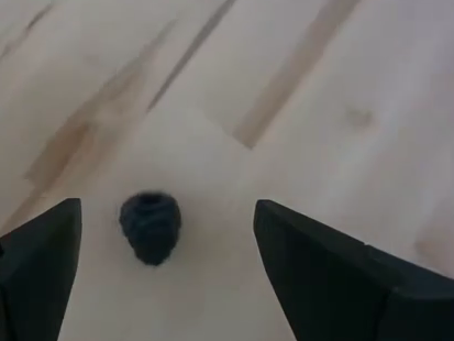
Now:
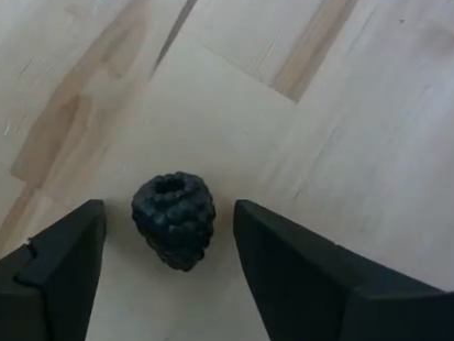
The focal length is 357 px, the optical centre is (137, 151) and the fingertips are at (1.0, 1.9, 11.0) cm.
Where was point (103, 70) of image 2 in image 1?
[111, 106]
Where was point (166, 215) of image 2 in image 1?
[147, 221]
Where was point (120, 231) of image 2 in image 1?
[106, 230]
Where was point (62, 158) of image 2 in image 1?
[68, 170]
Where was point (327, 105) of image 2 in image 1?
[272, 155]
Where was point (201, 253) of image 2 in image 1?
[168, 253]
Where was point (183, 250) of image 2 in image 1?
[155, 248]
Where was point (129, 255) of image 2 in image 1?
[111, 249]
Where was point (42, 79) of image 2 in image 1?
[61, 107]
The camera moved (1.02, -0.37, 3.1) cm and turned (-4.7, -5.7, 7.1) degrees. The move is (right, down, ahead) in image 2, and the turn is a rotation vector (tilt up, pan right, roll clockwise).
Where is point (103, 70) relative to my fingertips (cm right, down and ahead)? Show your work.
Match in image 1: (111, 106)
Lens distortion: small
With the camera's turn undone = (111, 106) rotated by (4.7, 5.7, -7.1) degrees = (139, 78)
Parallax in x = 139 - 103 = 36 px
Pixels from centre = 139 - 137 = 2 px
Depth = (focal length * move right - pixels from centre * move ahead) / parallax = (357 * 1.02 - 2 * 3.1) / 36 = (364.14 - 6.2) / 36 = 357.94 / 36 = 9.9 cm
Right of the camera = (x - centre x) * depth / focal length = (103 - 137) * 9.9 / 357 = -0.9 cm
Down from the camera = (y - centre y) * depth / focal length = (70 - 151) * 9.9 / 357 = -2.2 cm
Offset = (right, down, depth) - fingertips = (-0.9, -2.2, 9.9) - (1.0, 1.9, 11.0) = (-1.9, -4.1, -1.1) cm
Is that point where the fingertips would close? no
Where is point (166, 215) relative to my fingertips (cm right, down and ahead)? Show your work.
Match in image 1: (147, 221)
Lens distortion: small
With the camera's turn undone = (147, 221) rotated by (4.7, 5.7, -7.1) degrees = (189, 188)
Parallax in y = 188 - 215 = -27 px
Pixels from centre = 188 - 151 = 37 px
Depth = (focal length * move down - pixels from centre * move ahead) / parallax = (357 * (-0.37) - 37 * 3.1) / (-27) = (-132.09 - 114.7) / (-27) = -246.79 / (-27) = 9.1 cm
Right of the camera = (x - centre x) * depth / focal length = (166 - 137) * 9.1 / 357 = 0.7 cm
Down from the camera = (y - centre y) * depth / focal length = (215 - 151) * 9.1 / 357 = 1.6 cm
Offset = (right, down, depth) - fingertips = (0.7, 1.6, 9.1) - (1.0, 1.9, 11.0) = (-0.3, -0.3, -1.9) cm
Is that point where the fingertips would close? yes
